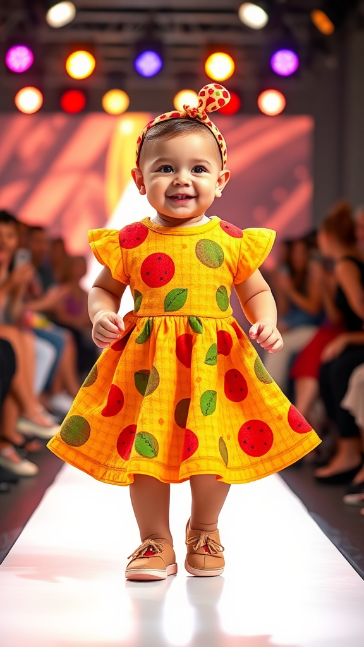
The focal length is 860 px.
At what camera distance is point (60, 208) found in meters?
8.29

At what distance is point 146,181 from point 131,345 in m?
0.39

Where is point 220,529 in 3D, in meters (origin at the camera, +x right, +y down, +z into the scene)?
(0.11, 0.60, 2.52)

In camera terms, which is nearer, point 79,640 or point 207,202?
point 79,640

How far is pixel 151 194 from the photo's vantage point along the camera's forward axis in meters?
2.00

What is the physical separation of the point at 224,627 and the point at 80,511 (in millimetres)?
1199

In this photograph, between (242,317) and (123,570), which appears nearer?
(123,570)

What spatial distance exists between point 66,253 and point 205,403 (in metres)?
4.71

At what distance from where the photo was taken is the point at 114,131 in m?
8.13

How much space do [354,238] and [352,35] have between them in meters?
4.00

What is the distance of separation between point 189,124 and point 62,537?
1.19 m

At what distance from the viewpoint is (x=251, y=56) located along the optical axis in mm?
7512

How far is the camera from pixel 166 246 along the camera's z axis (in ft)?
6.66

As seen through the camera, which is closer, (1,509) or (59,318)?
(1,509)

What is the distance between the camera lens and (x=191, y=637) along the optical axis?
1579 mm

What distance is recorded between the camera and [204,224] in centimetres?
206

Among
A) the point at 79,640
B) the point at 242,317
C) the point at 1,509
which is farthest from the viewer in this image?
the point at 242,317

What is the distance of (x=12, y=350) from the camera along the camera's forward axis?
150 inches

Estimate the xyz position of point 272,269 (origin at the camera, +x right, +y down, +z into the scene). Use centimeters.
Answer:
(68, -41, 651)

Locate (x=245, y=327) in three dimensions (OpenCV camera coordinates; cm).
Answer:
(58, 4, 784)

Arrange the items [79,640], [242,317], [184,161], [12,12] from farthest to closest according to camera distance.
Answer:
[242,317] > [12,12] > [184,161] > [79,640]

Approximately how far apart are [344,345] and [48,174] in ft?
16.6

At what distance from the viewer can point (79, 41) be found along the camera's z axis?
23.3 feet
